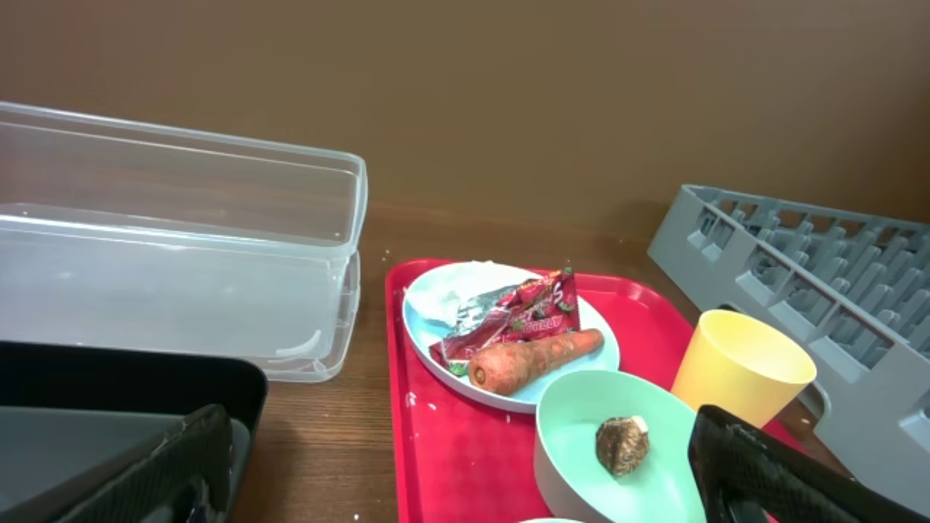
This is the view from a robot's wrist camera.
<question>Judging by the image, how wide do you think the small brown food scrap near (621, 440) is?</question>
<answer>0.032 meters.</answer>
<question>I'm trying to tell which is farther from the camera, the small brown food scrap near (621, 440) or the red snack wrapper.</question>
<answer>The red snack wrapper.</answer>
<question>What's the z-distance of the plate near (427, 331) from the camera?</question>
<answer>0.359 meters.</answer>
